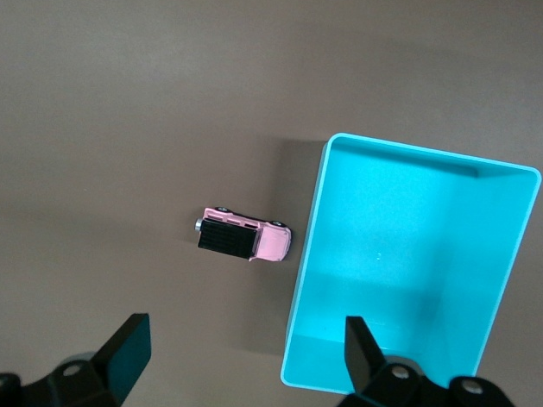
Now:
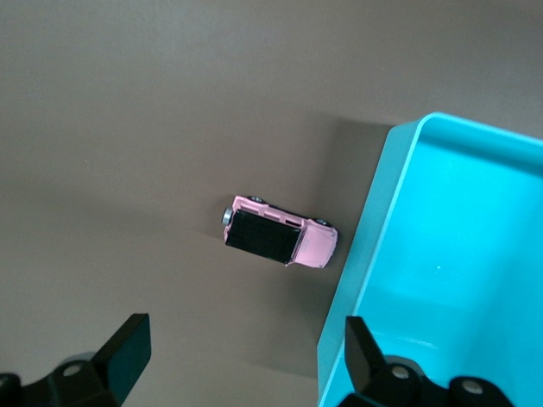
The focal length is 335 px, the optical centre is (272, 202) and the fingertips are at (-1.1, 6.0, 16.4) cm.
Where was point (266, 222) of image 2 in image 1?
[229, 226]
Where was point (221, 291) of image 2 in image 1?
[200, 287]
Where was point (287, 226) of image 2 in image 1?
[245, 228]
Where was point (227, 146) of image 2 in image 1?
[195, 168]
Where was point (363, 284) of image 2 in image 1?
[303, 272]
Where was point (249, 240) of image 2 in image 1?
[216, 242]
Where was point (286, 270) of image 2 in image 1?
[250, 264]
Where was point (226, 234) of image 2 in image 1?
[199, 238]
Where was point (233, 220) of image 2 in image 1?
[203, 227]
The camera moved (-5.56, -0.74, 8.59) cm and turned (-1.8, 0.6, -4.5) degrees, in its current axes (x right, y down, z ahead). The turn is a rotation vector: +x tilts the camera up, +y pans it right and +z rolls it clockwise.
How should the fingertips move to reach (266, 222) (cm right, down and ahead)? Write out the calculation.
Match in image 1: (229, 226)
Lens distortion: small
Corrected for the turn = (229, 226) rotated by (1.8, -0.6, 4.5) degrees = (224, 212)
Parallax in x = 224 - 266 = -42 px
Pixels from centre = 224 - 272 = -48 px
Depth = (focal length × move right - pixels from centre × move ahead) / parallax = (335 × (-5.56) - (-48) × 8.59) / (-42) = (-1862.6 - (-412.32)) / (-42) = -1450.28 / (-42) = 34.5 cm
Right of the camera = (x - centre x) × depth / focal length = (266 - 272) × 34.5 / 335 = -0.6 cm
Down from the camera = (y - centre y) × depth / focal length = (222 - 202) × 34.5 / 335 = 2.1 cm
Offset = (right, down, depth) - fingertips = (-0.6, 2.1, 34.5) - (-1.1, 6.0, 16.4) = (0.5, -3.9, 18.1) cm
Between the fingers? no
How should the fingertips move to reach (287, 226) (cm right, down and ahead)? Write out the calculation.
Match in image 1: (245, 228)
Lens distortion: small
Corrected for the turn = (245, 228) rotated by (1.8, -0.6, 4.5) degrees = (240, 215)
Parallax in x = 240 - 287 = -47 px
Pixels from centre = 240 - 272 = -32 px
Depth = (focal length × move right - pixels from centre × move ahead) / parallax = (335 × (-5.56) - (-32) × 8.59) / (-47) = (-1862.6 - (-274.88)) / (-47) = -1587.72 / (-47) = 33.8 cm
Right of the camera = (x - centre x) × depth / focal length = (287 - 272) × 33.8 / 335 = 1.5 cm
Down from the camera = (y - centre y) × depth / focal length = (226 - 202) × 33.8 / 335 = 2.4 cm
Offset = (right, down, depth) - fingertips = (1.5, 2.4, 33.8) - (-1.1, 6.0, 16.4) = (2.6, -3.6, 17.4) cm
Between the fingers? no
